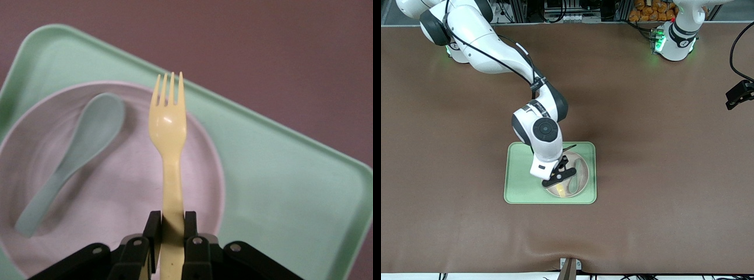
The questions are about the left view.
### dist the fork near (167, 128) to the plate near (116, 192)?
10.7cm

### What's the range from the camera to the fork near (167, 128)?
14.1cm

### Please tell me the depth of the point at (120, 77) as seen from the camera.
21.3cm

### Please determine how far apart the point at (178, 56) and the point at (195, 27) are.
3.3cm

